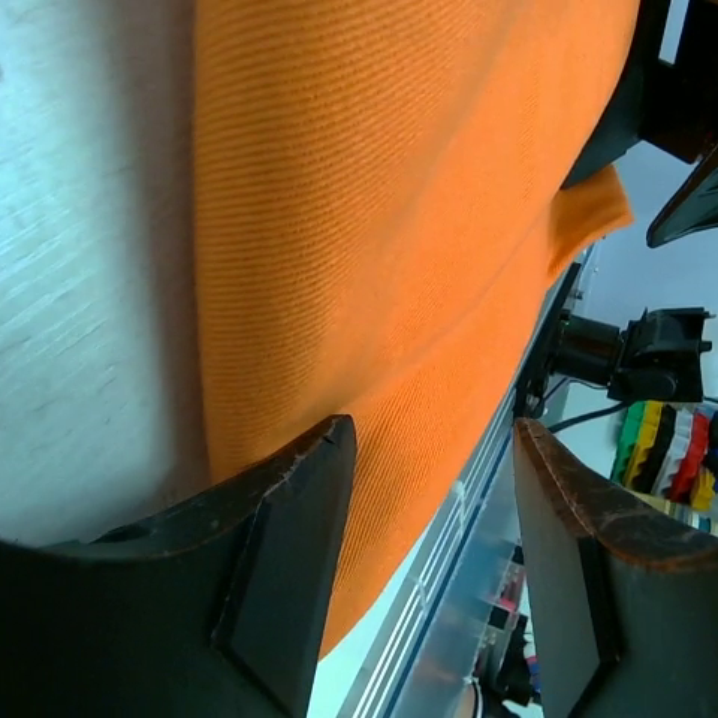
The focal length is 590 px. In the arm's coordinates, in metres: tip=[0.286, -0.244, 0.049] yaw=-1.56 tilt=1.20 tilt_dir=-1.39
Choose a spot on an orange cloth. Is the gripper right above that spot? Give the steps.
Orange cloth: at (389, 145)
Where the gripper would land: (353, 408)
Gap right in the image ≈ 0.004 m
Gap up in the image ≈ 0.070 m
Image right, in the arm's axes = (cos(yaw), sin(yaw)) = (cos(-1.56), sin(-1.56)) = (0.011, -1.000)
Image up, in the arm's axes = (-sin(yaw), cos(yaw)) = (1.000, 0.011)
Move = gap right × image right + gap up × image up = 0.004 × (0.011, -1.000) + 0.070 × (1.000, 0.011) = (0.070, -0.003) m
Target = tip + move = (0.286, -0.244) + (0.070, -0.003) = (0.356, -0.247) m
Distance to move = √(0.070² + (-0.003)²) = 0.070 m
Lined up (within 0.02 m)? 0.070 ≥ 0.02, so no
